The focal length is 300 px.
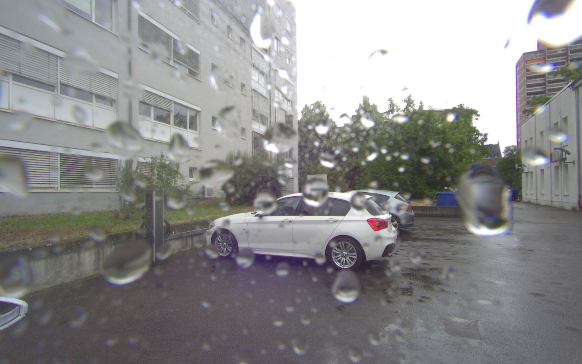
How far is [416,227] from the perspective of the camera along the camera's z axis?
11.8 metres

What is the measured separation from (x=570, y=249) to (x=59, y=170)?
15.1 meters

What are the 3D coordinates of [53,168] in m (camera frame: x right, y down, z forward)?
(-7.70, -0.58, 9.64)

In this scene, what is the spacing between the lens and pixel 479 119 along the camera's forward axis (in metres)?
47.9

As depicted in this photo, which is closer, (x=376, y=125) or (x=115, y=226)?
(x=115, y=226)

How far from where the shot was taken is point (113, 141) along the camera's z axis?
37.8ft

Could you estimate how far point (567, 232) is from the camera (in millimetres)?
10270

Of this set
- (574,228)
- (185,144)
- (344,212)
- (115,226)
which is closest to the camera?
(344,212)

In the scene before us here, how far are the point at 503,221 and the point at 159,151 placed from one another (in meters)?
15.6

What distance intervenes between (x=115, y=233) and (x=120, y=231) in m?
0.23

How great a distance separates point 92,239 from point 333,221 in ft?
14.0

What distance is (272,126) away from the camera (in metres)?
25.6

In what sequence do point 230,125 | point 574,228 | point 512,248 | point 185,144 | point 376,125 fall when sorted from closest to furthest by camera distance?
point 512,248
point 574,228
point 185,144
point 230,125
point 376,125

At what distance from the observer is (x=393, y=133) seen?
25916 mm

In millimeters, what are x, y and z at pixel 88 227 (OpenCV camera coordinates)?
(-4247, 801, 6225)

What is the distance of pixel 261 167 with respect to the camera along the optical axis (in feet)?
43.5

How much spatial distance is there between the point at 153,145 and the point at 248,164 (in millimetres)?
4333

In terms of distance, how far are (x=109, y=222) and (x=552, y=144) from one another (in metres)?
32.8

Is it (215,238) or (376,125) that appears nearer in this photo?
(215,238)

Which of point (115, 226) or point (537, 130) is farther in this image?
point (537, 130)

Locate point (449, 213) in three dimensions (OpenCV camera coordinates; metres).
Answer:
(7.52, 1.19, 14.15)

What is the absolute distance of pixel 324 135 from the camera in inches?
1554

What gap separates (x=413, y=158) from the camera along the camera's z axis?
2272cm
